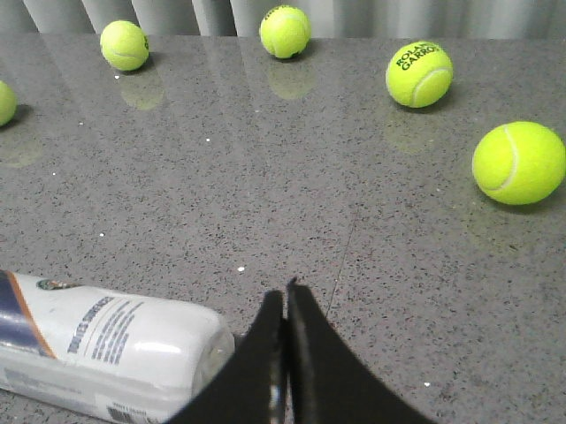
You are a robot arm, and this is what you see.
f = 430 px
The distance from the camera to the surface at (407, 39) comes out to 0.60 m.
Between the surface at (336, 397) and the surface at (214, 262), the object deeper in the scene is the surface at (214, 262).
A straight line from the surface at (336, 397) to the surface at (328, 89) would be 0.49 m long.
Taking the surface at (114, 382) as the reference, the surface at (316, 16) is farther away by 0.40 m.
